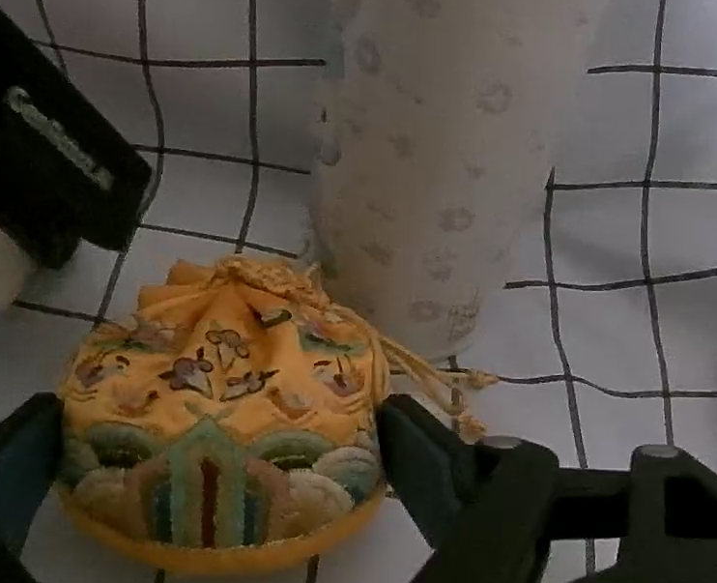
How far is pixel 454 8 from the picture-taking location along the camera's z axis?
0.143 meters

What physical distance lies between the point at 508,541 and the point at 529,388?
0.156m

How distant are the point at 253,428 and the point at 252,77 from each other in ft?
0.536

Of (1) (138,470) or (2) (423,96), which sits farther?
(2) (423,96)

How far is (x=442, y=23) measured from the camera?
0.147m

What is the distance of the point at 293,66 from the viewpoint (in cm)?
23.9

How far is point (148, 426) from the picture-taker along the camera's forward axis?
108mm

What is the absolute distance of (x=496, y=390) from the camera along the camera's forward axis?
22.2 cm

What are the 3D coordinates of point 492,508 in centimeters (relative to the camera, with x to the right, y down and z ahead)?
(1.6, 2.5, 7.9)

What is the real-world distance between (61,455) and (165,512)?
0.89 inches

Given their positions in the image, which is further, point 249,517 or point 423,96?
point 423,96

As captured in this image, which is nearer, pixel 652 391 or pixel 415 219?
pixel 415 219

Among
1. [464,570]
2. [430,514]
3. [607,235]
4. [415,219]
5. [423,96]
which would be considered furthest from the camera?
[607,235]

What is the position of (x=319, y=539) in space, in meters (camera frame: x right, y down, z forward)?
(-0.005, 0.042, 0.116)

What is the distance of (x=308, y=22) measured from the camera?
227 mm

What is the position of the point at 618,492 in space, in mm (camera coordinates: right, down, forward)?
(34, 26, 86)

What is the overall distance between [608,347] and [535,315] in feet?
0.091

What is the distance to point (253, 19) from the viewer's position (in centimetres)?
22.5

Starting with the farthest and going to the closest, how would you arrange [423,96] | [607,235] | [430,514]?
[607,235] > [423,96] > [430,514]

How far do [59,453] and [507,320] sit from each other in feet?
0.532

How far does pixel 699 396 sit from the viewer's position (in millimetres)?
206

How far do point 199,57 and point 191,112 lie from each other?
0.024m

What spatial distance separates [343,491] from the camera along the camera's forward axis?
0.117m
